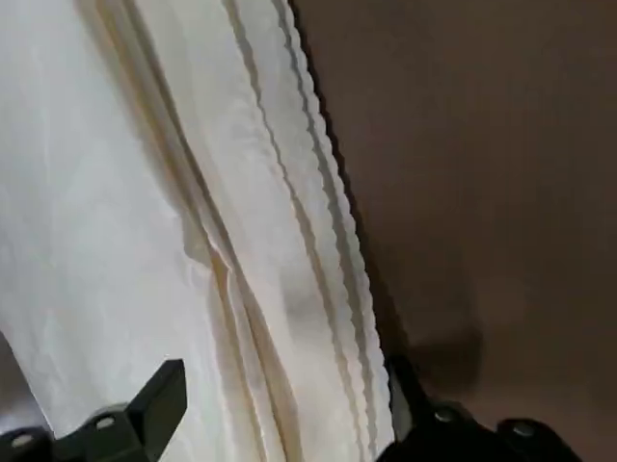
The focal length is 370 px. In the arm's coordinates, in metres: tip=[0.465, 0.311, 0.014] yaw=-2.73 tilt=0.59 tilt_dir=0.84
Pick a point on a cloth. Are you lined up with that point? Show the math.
Cloth: pixel (176, 221)
Where the gripper would land: (300, 351)
Error right in the picture ≈ -0.064 m
Error up in the picture ≈ 0.051 m
Picture right, in the arm's axes = (cos(yaw), sin(yaw)) = (cos(-2.73), sin(-2.73)) = (-0.916, -0.400)
Picture up, in the arm's axes = (-sin(yaw), cos(yaw)) = (0.400, -0.916)
Move = error right × picture right + error up × picture up = -0.064 × (-0.916, -0.400) + 0.051 × (0.400, -0.916) = (0.079, -0.021) m
Target = tip + move = (0.465, 0.311) + (0.079, -0.021) = (0.544, 0.290) m
Length of the move = √(0.079² + (-0.021)²) = 0.082 m
Lined up (within 0.02 m)? 0.082 ≥ 0.02, so no
